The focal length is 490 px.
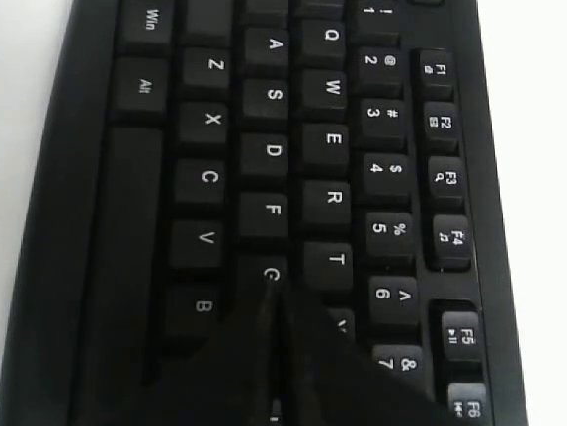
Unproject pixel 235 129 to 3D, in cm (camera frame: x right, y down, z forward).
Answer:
(-1.5, -2.6, 15.2)

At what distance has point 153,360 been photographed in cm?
13.2

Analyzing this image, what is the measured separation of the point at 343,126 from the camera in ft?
0.507

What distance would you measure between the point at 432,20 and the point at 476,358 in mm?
114

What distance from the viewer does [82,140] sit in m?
0.148

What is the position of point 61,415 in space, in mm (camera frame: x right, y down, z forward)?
(-57, 52, 127)

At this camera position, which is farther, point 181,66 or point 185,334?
point 181,66

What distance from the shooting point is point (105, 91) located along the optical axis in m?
0.152

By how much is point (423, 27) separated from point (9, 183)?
149 millimetres

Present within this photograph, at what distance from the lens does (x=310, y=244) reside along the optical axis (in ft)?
0.470

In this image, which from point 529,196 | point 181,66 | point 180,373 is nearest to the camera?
point 180,373

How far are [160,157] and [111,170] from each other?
0.049ft

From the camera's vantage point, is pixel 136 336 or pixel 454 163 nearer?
pixel 136 336

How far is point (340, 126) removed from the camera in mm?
154

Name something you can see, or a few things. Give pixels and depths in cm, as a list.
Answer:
- keyboard (331, 140): 15.3 cm

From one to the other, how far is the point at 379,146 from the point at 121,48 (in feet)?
0.292

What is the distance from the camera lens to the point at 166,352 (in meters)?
0.133

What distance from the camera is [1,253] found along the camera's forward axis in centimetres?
15.1
